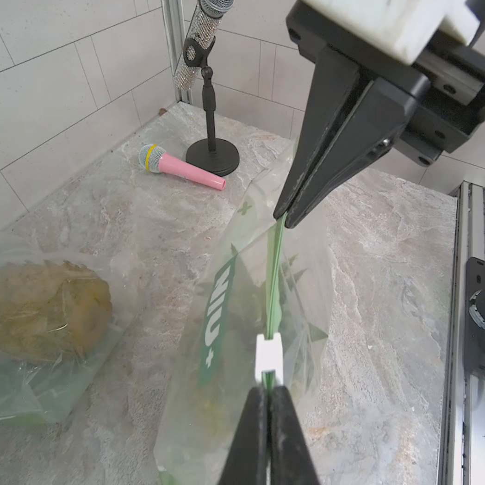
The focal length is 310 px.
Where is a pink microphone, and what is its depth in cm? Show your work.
Position in the image: (157, 159)
Edges: (139, 151), (212, 187)
Size in pixels = √((212 − 139)² + (187 − 151)²) = 81 px
Physical size ≈ 15.2 cm
Distance from the camera = focal length × physical size ÷ size in pixels = 310 × 15.2 ÷ 81 = 58.2 cm
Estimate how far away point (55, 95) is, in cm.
53.9
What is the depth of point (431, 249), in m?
0.562
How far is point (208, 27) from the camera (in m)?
0.469
